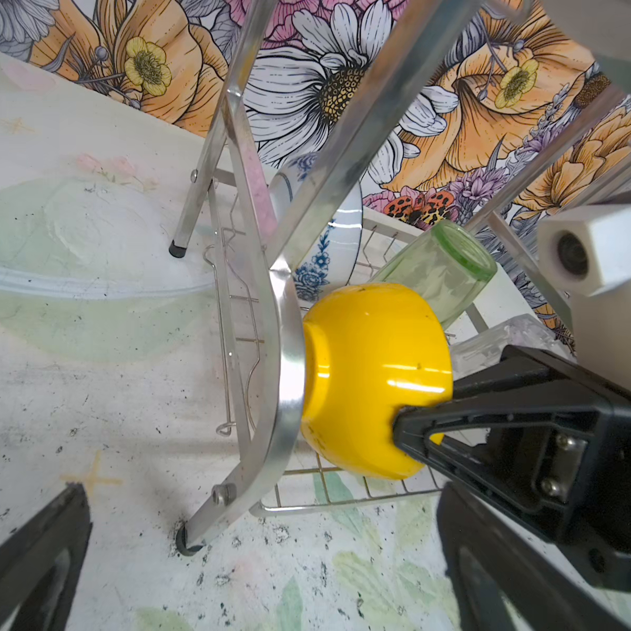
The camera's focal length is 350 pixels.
Sorting the image centre and the green tumbler by x ascending, which comes first, the object or the centre?
=> the centre
Compared with the spot now at the image centre, does the green tumbler slip out of the picture later or earlier when the camera turns left?
=> earlier
